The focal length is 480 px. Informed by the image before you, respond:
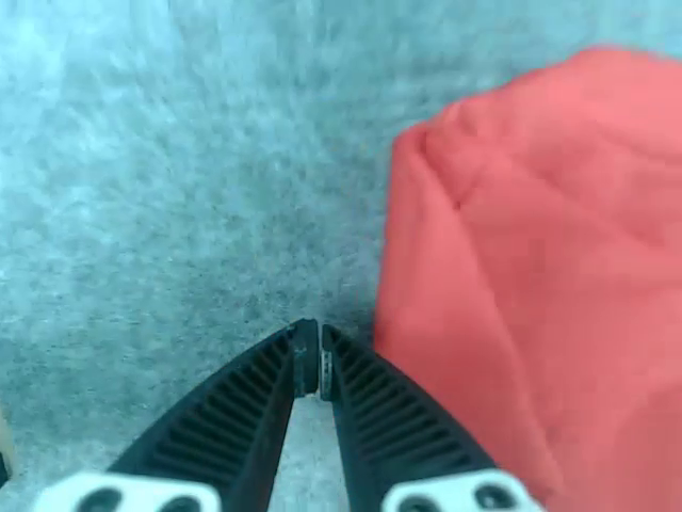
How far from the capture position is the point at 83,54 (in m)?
0.135

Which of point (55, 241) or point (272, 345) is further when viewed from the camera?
point (55, 241)

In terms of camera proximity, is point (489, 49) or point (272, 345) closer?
point (272, 345)

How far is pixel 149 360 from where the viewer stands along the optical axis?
158mm

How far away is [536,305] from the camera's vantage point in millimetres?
154

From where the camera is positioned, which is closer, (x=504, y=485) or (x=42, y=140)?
(x=504, y=485)

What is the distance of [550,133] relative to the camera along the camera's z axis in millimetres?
146

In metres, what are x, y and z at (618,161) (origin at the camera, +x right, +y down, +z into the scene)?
(0.084, -0.030, 0.151)

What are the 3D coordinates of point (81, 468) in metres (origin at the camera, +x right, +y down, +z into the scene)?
(-0.093, 0.073, 0.166)

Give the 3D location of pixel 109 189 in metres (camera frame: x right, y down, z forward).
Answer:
(-0.072, -0.020, 0.143)

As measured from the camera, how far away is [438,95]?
146 millimetres

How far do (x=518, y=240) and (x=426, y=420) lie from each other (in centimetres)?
7.6

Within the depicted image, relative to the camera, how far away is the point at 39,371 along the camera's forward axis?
154mm

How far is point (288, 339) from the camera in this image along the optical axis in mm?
123

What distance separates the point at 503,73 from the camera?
146 millimetres

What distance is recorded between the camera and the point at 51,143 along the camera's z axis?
13.9cm

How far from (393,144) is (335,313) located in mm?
57

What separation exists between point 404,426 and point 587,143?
108 millimetres

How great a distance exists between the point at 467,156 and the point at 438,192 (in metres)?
0.014

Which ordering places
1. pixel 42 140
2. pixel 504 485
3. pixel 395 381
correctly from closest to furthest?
pixel 504 485 → pixel 395 381 → pixel 42 140

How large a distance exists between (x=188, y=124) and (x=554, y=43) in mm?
112

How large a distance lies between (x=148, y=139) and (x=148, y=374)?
76mm

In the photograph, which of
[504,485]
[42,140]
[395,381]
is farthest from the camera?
[42,140]
